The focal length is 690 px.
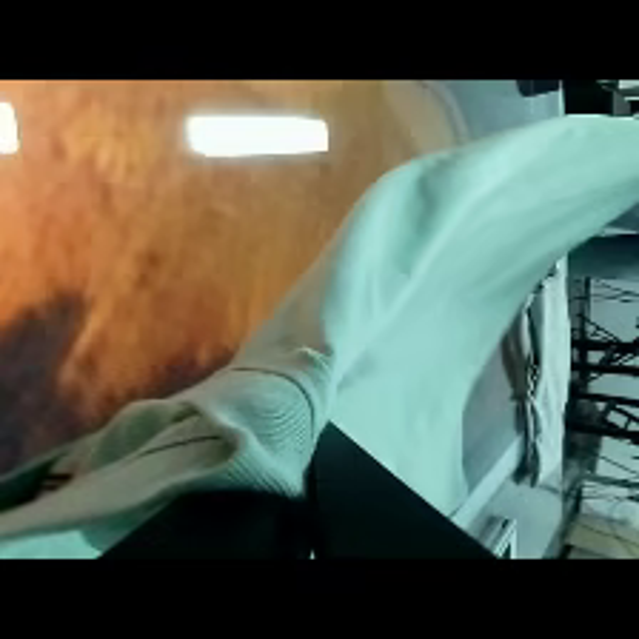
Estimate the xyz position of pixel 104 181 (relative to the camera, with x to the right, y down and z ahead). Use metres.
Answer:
(-0.095, -0.074, 0.338)

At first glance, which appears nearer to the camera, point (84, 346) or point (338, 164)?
point (84, 346)

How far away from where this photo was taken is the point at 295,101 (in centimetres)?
46.5

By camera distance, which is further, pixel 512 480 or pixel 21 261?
pixel 512 480

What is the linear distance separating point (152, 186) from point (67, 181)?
0.054m

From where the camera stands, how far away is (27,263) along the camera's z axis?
12.03 inches

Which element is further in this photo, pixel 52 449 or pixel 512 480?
pixel 512 480

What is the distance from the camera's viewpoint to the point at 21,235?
303 mm

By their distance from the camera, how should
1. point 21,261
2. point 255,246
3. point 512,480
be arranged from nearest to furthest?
point 21,261
point 255,246
point 512,480

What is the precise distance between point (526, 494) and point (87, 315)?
875 millimetres

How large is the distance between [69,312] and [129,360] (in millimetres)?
45

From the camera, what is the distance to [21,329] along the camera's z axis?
1.002 feet

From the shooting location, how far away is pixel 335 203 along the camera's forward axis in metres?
0.515

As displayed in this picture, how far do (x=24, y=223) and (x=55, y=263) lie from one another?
0.077 feet

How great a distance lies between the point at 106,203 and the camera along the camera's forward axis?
340 millimetres

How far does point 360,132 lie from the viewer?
541 mm

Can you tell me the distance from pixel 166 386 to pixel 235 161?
0.471 feet

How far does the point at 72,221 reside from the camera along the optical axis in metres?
0.324

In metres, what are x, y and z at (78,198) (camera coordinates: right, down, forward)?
(-0.104, -0.063, 0.326)

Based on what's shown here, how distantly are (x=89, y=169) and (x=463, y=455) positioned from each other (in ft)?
1.950

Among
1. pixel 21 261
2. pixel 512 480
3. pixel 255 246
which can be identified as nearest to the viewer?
pixel 21 261

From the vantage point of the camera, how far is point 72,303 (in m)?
0.327

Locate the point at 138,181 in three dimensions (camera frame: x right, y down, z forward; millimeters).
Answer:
(-83, -78, 355)
